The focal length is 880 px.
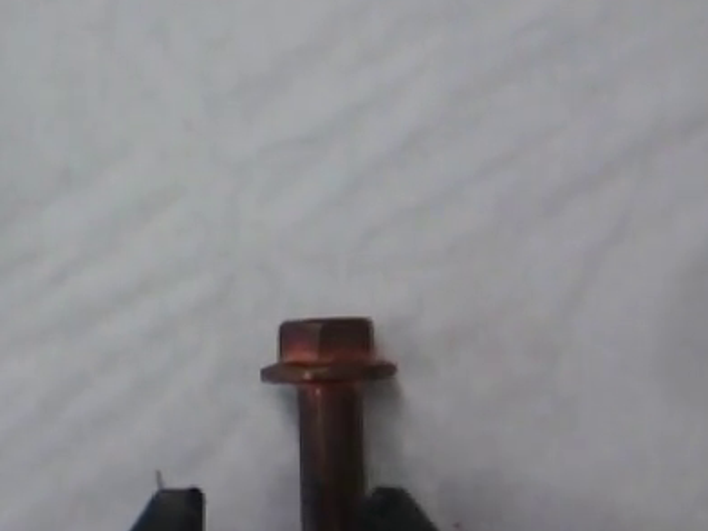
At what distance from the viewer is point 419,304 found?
13.8 centimetres

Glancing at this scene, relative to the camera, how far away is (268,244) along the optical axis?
0.141 m

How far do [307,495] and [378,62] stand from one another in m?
0.069

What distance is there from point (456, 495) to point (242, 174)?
60 millimetres

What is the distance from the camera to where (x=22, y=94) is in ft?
0.490

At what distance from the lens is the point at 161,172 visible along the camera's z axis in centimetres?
14.5

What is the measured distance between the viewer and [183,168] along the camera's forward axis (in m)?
0.145

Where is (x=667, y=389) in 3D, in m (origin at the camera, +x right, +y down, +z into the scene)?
(0.045, 0.018, 0.132)

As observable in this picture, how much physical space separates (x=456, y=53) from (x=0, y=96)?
78mm

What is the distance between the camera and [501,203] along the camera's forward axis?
13.9 cm

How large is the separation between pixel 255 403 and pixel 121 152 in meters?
0.048

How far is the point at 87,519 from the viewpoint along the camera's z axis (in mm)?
136

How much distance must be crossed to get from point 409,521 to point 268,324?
45 mm

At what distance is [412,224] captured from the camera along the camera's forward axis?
0.140 metres

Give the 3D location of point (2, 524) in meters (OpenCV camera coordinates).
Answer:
(-0.056, 0.042, 0.138)

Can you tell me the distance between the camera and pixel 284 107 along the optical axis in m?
0.145

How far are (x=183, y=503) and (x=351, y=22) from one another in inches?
3.23

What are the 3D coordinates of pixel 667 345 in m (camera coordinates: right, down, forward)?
(0.045, 0.012, 0.133)
